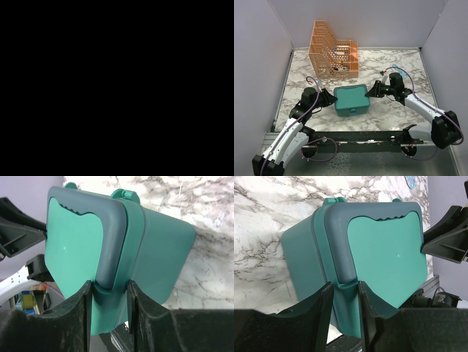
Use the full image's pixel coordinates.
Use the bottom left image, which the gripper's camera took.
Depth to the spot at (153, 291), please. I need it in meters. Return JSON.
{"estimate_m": 0.199}

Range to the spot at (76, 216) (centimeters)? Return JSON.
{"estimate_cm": 16.4}

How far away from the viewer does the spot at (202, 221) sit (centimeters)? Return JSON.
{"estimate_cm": 20.3}

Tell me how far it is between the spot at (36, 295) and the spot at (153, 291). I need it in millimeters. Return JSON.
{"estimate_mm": 2614}

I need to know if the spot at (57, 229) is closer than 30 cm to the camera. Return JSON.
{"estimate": true}

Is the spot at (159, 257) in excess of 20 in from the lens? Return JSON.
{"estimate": false}

